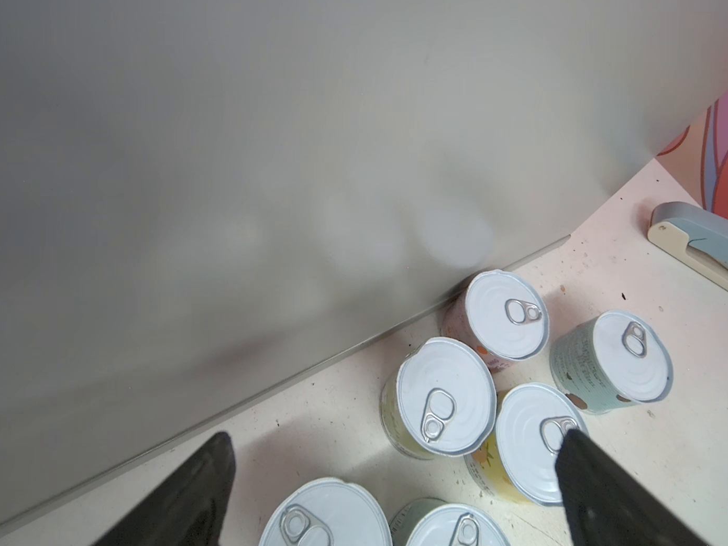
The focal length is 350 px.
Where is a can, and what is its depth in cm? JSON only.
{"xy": [610, 362], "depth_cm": 29.2}
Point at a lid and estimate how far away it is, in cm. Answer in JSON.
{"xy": [327, 528], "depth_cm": 19.7}
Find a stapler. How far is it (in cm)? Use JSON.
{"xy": [725, 251], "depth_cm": 42.1}
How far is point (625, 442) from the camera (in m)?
0.325
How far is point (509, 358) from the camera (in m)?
0.274
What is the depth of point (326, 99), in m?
0.081
